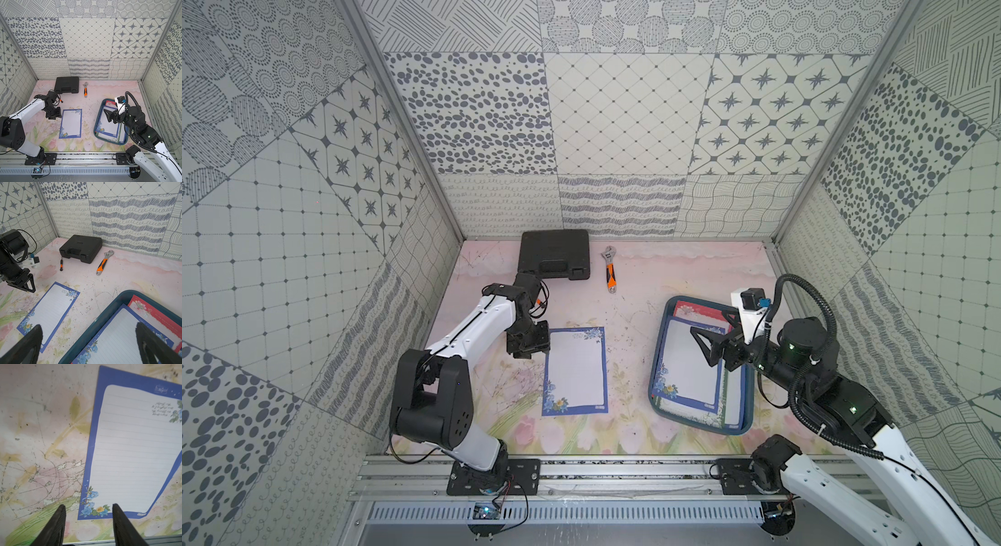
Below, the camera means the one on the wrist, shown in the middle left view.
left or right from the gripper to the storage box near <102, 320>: right
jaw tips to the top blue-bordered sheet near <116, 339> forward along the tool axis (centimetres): 14
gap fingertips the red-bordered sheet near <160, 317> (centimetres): 34
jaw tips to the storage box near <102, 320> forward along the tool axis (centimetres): 17
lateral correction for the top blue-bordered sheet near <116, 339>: right
